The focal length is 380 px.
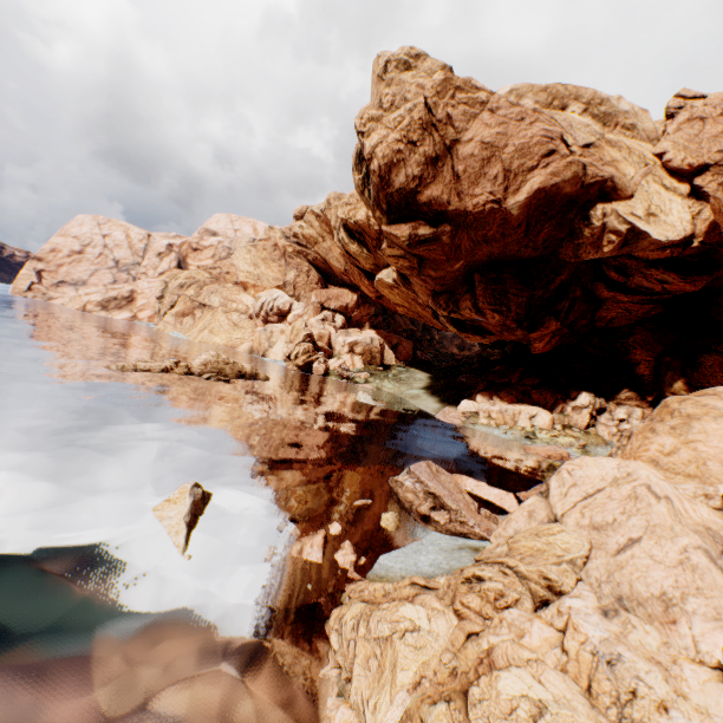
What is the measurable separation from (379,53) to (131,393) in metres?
51.1

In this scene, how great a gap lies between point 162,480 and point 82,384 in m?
17.1

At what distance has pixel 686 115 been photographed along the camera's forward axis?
123 ft

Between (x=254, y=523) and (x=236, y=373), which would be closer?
(x=254, y=523)

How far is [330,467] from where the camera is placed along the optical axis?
2156 centimetres

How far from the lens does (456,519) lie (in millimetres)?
15903

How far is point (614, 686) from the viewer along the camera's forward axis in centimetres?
610

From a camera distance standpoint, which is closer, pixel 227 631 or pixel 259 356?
pixel 227 631

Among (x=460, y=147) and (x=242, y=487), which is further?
(x=460, y=147)

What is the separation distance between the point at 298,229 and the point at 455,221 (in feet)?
163

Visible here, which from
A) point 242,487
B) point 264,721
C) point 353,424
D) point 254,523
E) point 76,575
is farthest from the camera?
point 353,424

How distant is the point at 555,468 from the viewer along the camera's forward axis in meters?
32.6

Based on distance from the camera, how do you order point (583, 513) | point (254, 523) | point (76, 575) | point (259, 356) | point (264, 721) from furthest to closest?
point (259, 356) → point (254, 523) → point (76, 575) → point (583, 513) → point (264, 721)

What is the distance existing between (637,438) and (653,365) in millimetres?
40408

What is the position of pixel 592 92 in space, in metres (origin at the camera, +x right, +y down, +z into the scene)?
(25.53, -29.77, 42.15)

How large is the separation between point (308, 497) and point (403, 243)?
93.2ft

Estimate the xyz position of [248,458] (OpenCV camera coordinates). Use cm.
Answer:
(-611, 525, 2031)

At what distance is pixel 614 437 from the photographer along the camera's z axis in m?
43.4

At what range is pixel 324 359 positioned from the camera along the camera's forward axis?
64.3m

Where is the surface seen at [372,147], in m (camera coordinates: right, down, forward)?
(1.03, -20.49, 36.14)

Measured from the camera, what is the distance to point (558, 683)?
253 inches

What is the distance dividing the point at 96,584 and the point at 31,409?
16.2 m

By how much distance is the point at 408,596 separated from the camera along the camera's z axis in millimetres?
8872
